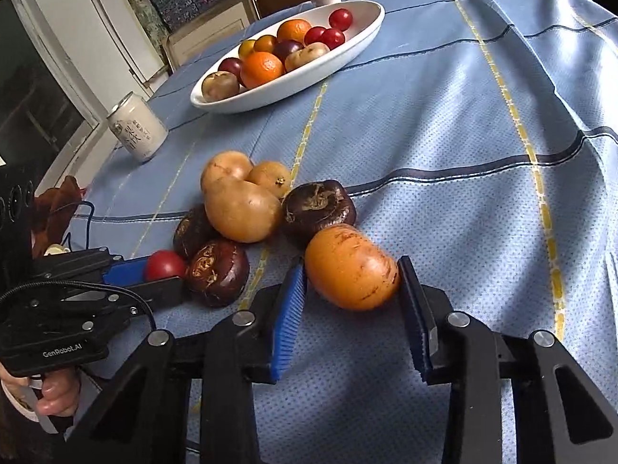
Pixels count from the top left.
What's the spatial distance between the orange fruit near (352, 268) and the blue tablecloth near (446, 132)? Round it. About 5 inches, straight-line.
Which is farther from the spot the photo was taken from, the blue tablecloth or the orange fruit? Probably the blue tablecloth.
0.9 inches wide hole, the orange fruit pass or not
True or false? false
